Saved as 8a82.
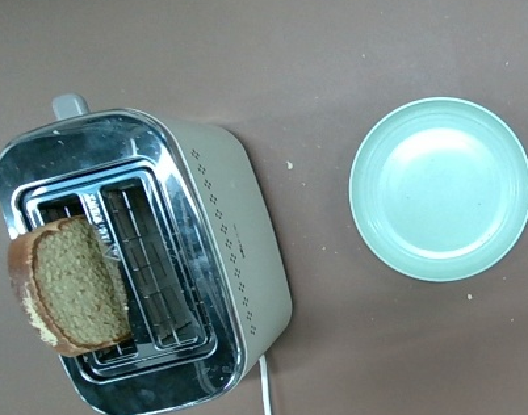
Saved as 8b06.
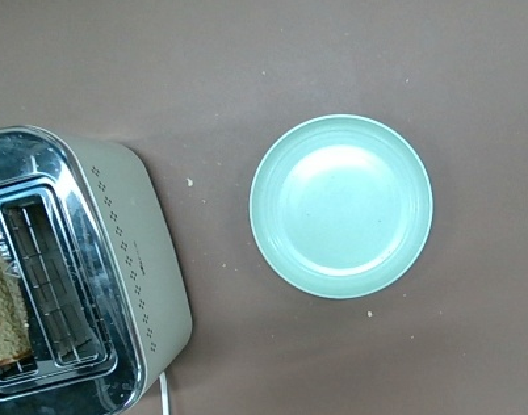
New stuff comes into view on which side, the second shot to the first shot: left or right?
left
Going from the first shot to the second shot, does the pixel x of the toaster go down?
yes
